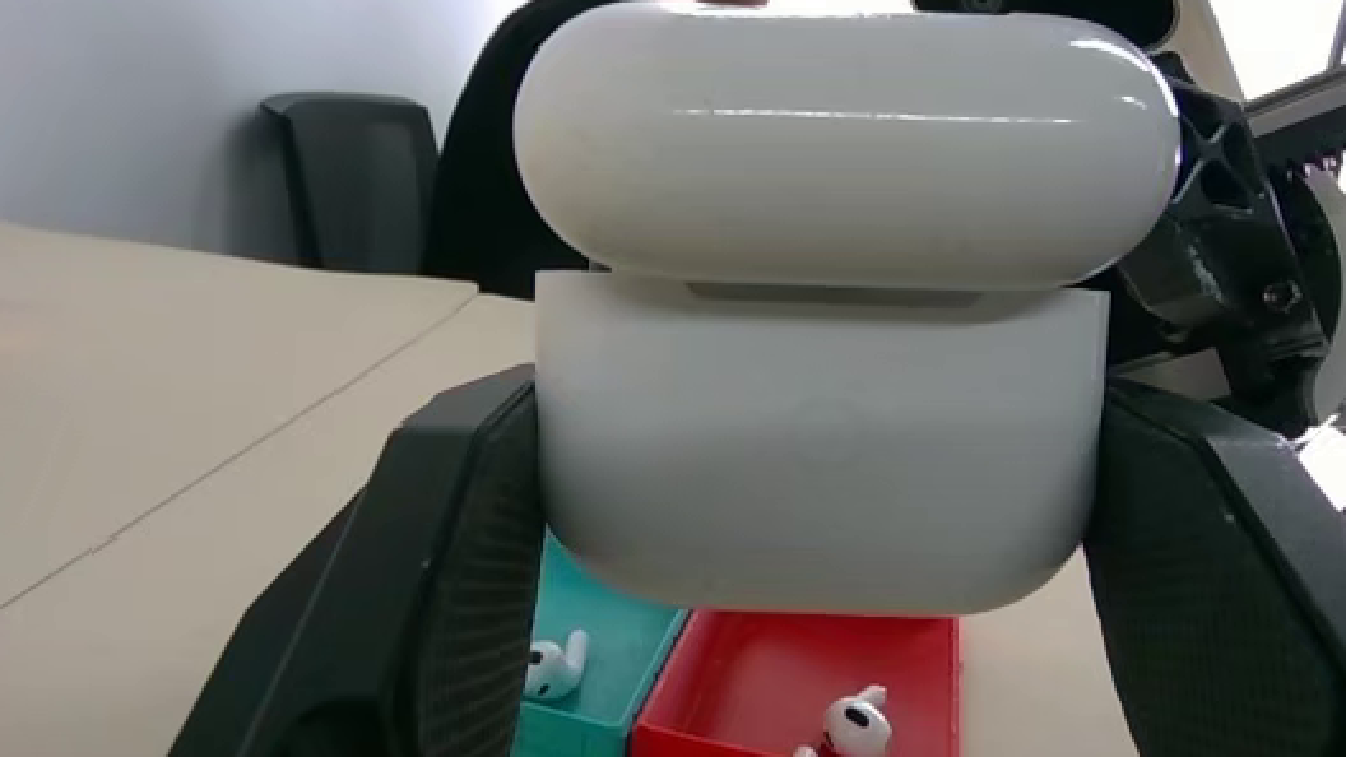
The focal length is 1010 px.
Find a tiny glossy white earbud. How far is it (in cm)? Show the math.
Pixel: (855, 722)
Opposite edges: (824, 727), (890, 727)
Size in pixels = 890 - 824 = 66 px
Real size ≈ 1.9 cm
Depth = focal length × real size / size in pixels = 1010 × 1.9 / 66 = 29.1 cm
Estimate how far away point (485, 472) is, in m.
0.078
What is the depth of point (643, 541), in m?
0.089
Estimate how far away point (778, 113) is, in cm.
7.6
